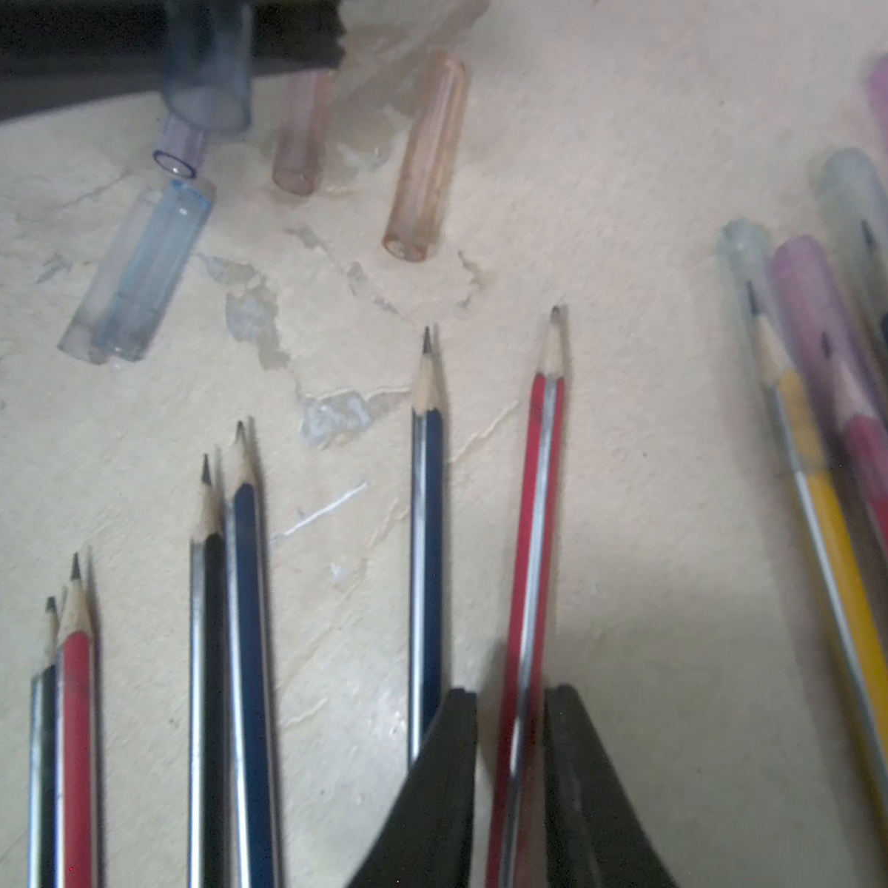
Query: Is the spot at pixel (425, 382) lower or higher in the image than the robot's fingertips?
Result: The spot at pixel (425, 382) is higher in the image.
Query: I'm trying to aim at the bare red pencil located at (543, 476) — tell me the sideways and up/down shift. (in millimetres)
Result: Correction is 6 millimetres right and 34 millimetres up.
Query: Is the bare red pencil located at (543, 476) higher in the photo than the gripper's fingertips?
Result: Yes.
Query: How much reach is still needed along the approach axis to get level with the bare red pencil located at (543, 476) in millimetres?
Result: The bare red pencil located at (543, 476): 29 millimetres.
